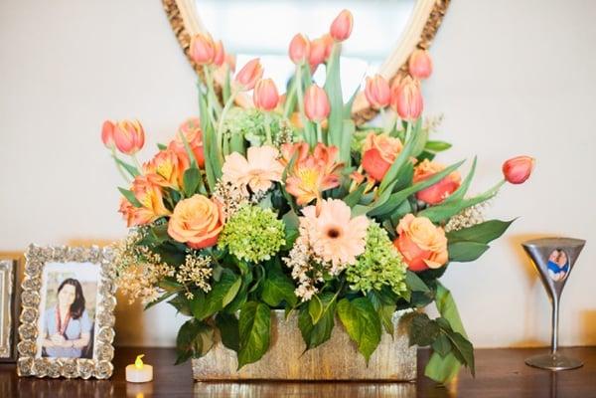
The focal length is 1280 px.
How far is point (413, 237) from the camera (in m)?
1.677
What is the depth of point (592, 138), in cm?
203.3
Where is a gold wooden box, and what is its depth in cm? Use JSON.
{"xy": [315, 358], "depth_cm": 175.3}
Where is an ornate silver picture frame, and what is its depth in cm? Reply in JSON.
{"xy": [67, 312], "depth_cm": 184.6}
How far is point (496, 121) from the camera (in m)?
2.025
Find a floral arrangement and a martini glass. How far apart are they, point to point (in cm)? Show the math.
Floral arrangement: pixel (301, 210), depth ≈ 170.7 cm
Martini glass: pixel (554, 283), depth ≈ 190.0 cm
Difference across the image ≈ 39.3 cm
Depth difference = 190.0 − 170.7 = 19.3 cm
Total distance = √(difference across the image² + depth difference²) = √(39.3² + 19.3²) = 43.8 cm
